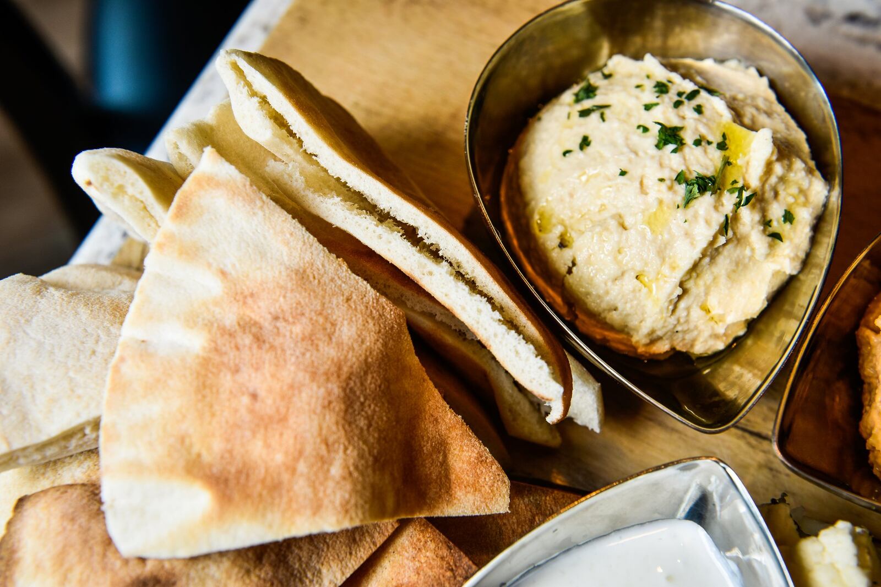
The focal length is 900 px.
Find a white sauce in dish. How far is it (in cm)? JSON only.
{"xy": [640, 560], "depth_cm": 19.0}
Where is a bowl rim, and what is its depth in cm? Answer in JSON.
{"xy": [634, 477], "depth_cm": 18.6}
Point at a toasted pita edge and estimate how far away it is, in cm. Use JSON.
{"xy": [394, 200], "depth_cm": 19.2}
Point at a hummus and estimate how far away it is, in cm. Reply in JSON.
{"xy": [663, 202], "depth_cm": 20.1}
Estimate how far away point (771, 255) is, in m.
0.206
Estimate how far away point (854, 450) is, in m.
0.203
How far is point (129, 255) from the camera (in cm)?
23.6
